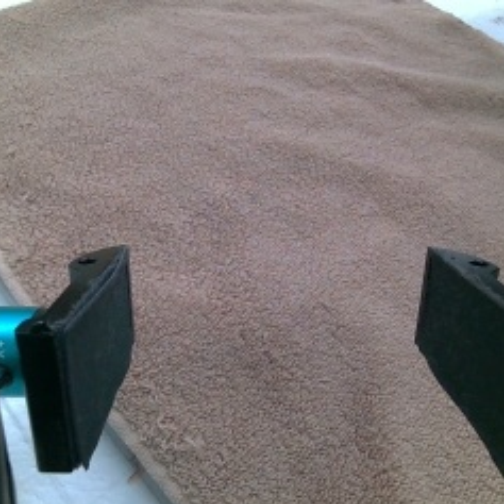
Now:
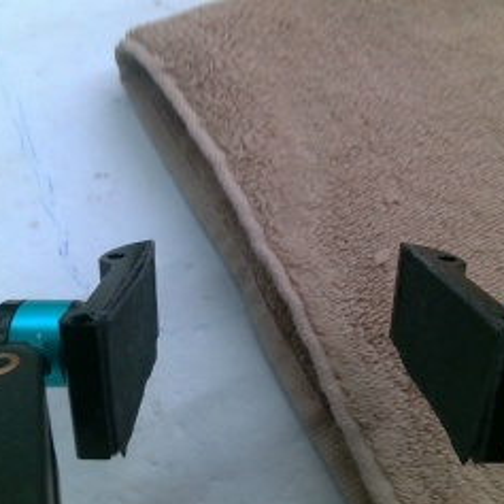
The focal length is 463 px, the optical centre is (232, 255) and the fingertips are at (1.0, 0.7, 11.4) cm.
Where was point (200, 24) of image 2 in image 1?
out of view
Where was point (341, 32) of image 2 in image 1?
[2, 43]
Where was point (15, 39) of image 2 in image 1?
out of view
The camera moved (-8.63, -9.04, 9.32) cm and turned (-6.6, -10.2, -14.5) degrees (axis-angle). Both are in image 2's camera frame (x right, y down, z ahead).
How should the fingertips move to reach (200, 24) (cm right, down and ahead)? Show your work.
In image 1: out of view, so can't triangulate
Depth ~ 17.1 cm
Right of the camera = (x - centre x) * depth / focal length = (200 - 232) * 17.1 / 463 = -1.2 cm
Down from the camera = (y - centre y) * depth / focal length = (24 - 255) * 17.1 / 463 = -8.5 cm
Offset = (right, down, depth) - fingertips = (-1.2, -8.5, 17.1) - (1.0, 0.7, 11.4) = (-2.2, -9.2, 5.7) cm
Between the fingers? no
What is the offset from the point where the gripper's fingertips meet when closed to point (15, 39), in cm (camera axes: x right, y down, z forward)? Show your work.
In image 1: out of view, so can't triangulate
Depth ~ 18.3 cm
Right of the camera = (x - centre x) * depth / focal length = (15 - 232) * 18.3 / 463 = -8.6 cm
Down from the camera = (y - centre y) * depth / focal length = (39 - 255) * 18.3 / 463 = -8.5 cm
Offset = (right, down, depth) - fingertips = (-8.6, -8.5, 18.3) - (1.0, 0.7, 11.4) = (-9.6, -9.2, 6.9) cm
Between the fingers? no
